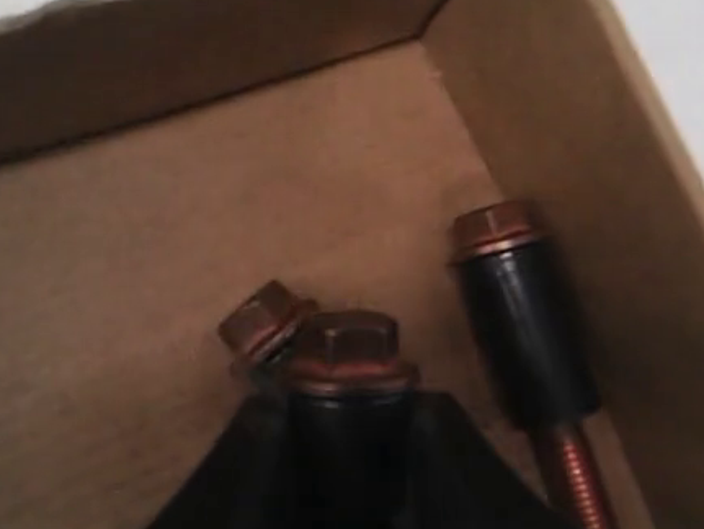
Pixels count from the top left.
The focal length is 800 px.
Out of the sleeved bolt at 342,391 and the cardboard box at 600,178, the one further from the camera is the cardboard box.
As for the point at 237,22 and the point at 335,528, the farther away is the point at 237,22.
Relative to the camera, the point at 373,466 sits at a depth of 4.1 inches.
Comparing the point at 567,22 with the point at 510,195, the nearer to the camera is the point at 567,22.
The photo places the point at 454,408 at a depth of 4.3 inches.
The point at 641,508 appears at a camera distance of 6.7 inches.
